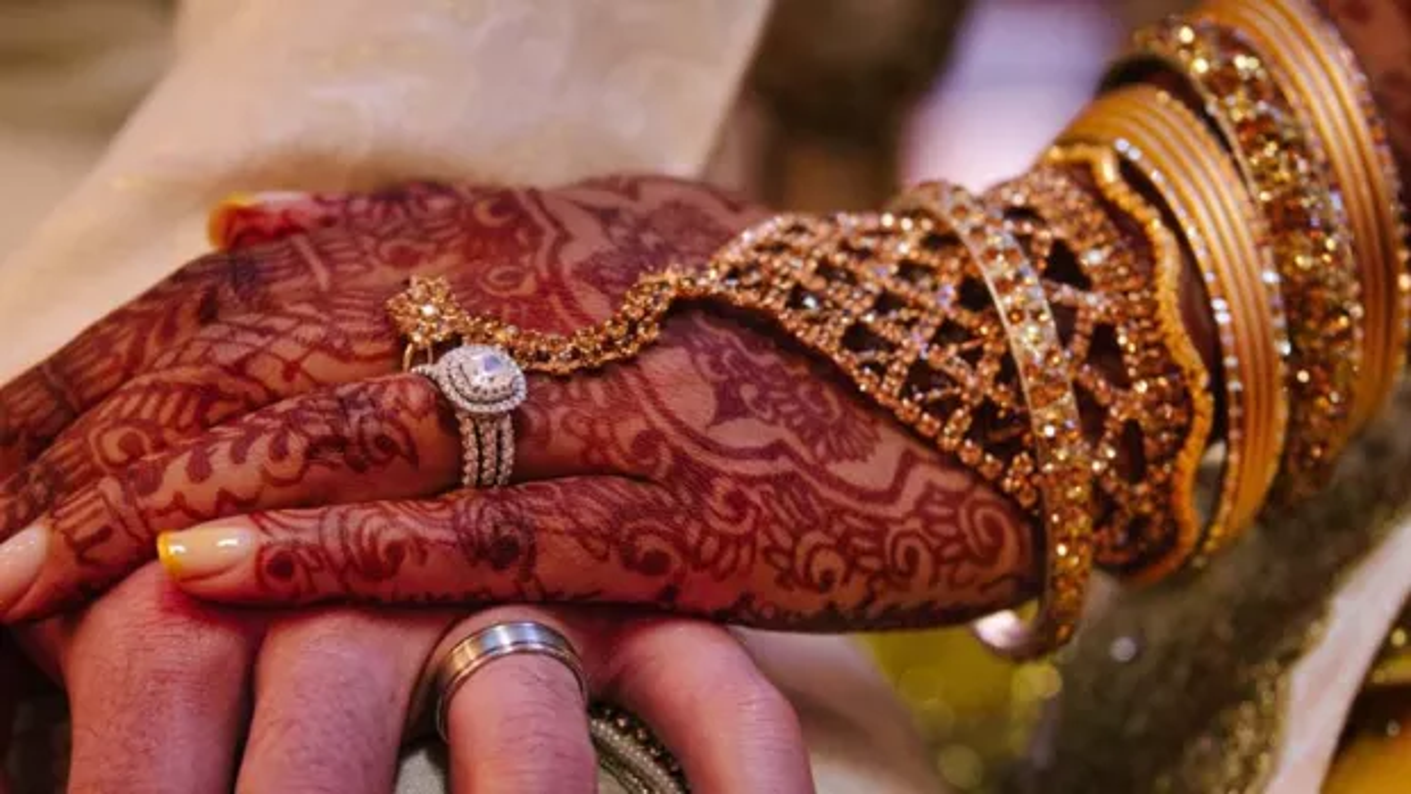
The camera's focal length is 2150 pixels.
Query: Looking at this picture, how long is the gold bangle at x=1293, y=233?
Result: 7.7 cm.
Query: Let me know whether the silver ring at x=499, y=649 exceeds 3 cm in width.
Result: No.
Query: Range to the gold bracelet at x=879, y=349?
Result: 33.2 cm.
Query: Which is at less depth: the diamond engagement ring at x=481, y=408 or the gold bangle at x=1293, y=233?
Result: The diamond engagement ring.
